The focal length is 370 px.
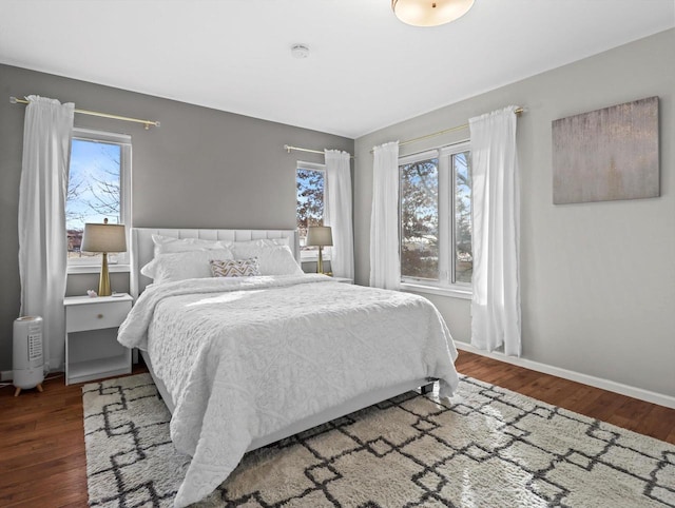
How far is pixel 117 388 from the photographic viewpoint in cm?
282

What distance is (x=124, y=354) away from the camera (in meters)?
3.26

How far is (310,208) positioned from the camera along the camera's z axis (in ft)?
15.9

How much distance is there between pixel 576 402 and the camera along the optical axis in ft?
8.53

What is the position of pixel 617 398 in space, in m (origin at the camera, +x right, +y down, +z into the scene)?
(1.98, 1.03, 2.65)

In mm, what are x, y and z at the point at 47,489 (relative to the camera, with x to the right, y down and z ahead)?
(-1300, 1058, 1681)

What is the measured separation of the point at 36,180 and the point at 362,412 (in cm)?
310

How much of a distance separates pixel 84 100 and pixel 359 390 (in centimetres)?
336

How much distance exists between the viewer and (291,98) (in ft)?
12.3

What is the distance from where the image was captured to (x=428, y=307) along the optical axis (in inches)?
101

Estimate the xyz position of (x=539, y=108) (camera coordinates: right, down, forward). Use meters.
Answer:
(1.70, -1.23, 3.16)

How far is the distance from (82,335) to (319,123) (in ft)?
10.9

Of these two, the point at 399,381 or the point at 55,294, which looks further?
the point at 55,294

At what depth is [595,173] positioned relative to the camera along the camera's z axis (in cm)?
281

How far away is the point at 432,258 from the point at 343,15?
2.71m

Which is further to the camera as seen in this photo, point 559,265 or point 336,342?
point 559,265

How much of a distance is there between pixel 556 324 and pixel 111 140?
428 centimetres

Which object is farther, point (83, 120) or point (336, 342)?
point (83, 120)

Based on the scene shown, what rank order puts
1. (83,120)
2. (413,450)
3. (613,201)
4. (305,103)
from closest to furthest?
(413,450) → (613,201) → (83,120) → (305,103)

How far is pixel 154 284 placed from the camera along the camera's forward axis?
3.14 meters

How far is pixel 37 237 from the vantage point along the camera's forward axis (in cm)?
302

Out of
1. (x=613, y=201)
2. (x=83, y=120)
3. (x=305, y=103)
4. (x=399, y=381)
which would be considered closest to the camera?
(x=399, y=381)

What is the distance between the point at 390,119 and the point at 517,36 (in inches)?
75.6
